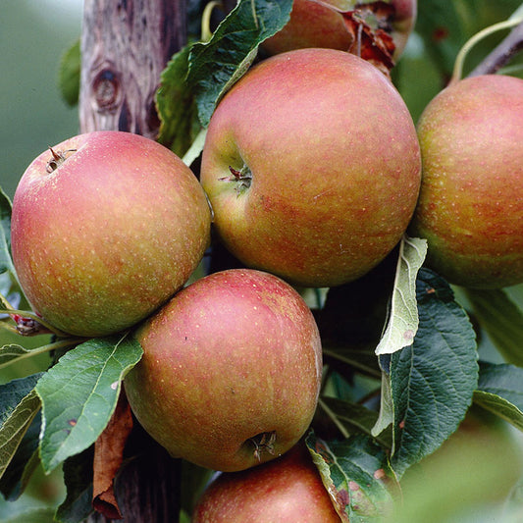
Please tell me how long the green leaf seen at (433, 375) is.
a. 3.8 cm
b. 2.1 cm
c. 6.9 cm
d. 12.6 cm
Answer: c
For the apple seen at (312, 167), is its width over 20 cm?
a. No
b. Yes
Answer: a
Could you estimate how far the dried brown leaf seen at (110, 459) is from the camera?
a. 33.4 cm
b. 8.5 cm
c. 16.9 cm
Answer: a
